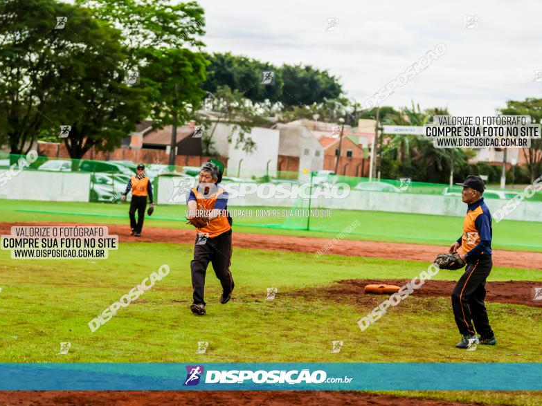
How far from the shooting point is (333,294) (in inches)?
487

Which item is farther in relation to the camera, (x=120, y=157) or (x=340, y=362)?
(x=120, y=157)

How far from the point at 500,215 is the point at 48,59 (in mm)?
25385

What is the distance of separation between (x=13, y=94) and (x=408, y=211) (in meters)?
22.5

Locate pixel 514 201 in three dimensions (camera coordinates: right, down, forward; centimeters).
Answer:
(1253, -7, 3844)

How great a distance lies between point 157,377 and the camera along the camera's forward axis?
6628mm

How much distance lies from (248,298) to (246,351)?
363 centimetres

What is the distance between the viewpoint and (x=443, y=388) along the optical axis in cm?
679

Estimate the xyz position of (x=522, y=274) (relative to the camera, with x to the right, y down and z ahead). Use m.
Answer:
(6.07, 1.73, 18.00)

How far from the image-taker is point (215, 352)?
763cm

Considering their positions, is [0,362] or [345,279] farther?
[345,279]

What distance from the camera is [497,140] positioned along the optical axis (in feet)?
76.2

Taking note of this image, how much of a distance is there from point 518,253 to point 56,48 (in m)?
28.4

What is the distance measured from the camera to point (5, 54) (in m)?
39.5

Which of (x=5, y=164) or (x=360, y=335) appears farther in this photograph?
(x=5, y=164)

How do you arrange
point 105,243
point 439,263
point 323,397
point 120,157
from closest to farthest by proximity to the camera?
point 323,397 < point 439,263 < point 105,243 < point 120,157

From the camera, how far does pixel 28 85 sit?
4143 cm

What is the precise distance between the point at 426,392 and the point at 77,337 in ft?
12.2

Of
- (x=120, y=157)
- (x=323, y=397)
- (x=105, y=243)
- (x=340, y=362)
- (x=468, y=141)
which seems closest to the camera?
(x=323, y=397)

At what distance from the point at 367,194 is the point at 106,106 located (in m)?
17.0

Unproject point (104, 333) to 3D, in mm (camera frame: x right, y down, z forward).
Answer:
(-1846, 1448, 8248)

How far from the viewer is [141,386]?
6311mm

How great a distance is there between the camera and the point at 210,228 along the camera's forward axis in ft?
32.9
